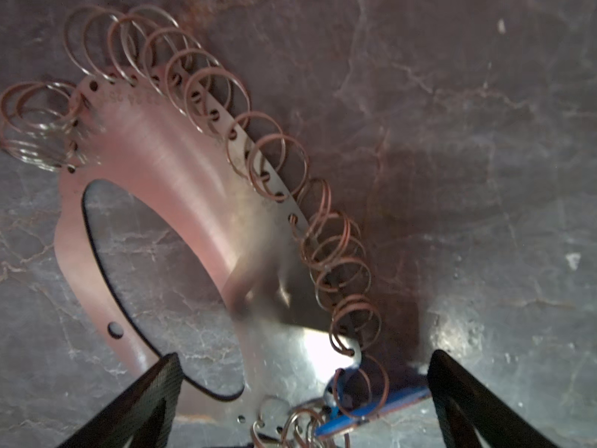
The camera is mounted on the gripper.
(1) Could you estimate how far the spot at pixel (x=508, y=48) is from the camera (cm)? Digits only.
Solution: 8.1
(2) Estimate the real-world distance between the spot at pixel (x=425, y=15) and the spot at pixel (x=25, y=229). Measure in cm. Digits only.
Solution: 19.7
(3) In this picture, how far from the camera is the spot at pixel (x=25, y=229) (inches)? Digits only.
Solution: 5.1
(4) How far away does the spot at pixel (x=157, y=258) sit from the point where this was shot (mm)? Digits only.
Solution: 118
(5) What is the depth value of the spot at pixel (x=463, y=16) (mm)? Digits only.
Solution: 82
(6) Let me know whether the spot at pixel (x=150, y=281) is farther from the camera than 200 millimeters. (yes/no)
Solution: no
